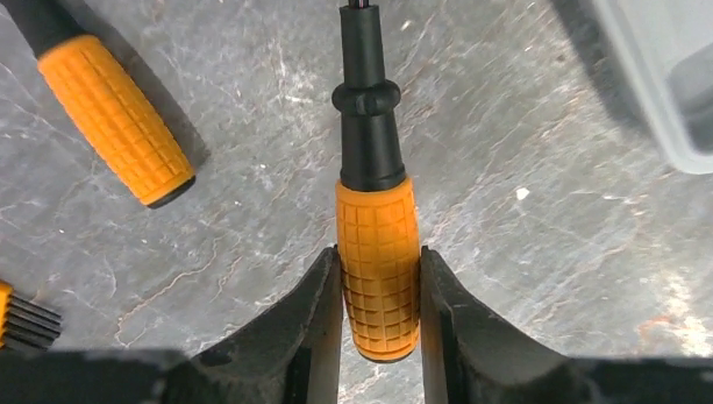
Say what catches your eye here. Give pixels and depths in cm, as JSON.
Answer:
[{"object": "screwdriver", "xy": [369, 139], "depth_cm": 11.6}]

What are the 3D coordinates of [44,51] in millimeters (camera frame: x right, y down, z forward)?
(-92, -44, 154)

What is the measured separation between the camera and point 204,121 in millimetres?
177

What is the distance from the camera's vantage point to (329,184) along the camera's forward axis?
0.607 ft

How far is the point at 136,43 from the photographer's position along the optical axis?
0.167 metres

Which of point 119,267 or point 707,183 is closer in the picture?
point 707,183

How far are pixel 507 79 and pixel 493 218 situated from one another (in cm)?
5.2

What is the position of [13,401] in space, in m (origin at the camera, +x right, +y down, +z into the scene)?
(-0.022, 0.013, 0.033)

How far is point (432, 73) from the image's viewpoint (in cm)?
16.6

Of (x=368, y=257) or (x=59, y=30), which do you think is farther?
(x=59, y=30)

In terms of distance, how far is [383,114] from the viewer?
115mm

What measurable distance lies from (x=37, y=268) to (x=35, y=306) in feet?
0.064

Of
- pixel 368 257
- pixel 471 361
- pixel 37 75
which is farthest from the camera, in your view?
pixel 37 75

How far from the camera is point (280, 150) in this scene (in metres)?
0.181

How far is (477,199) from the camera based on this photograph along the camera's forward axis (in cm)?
18.5

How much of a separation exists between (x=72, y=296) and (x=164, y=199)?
8.1cm

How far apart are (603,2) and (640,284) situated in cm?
12.0

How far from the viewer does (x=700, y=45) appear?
148 millimetres
